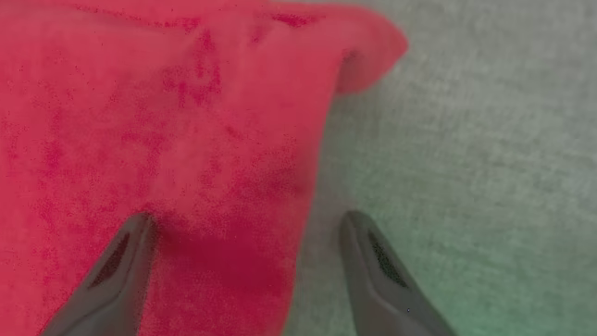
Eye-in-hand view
> So how far away from us is the spot at (520, 291) in this picture?
11.9 cm
> What distance separates the spot at (568, 12) from the camera?
12.8 cm
> I'd like the distance from the camera to the spot at (523, 227).
12.1 cm
> How far into the scene is the spot at (565, 28), counting from the camera?
12.7 cm
> Could you tell me how far apart the spot at (475, 38) and the spot at (568, 12) really are?
2.5 cm
> how far the spot at (520, 291) from the spot at (523, 227)
1.5 cm
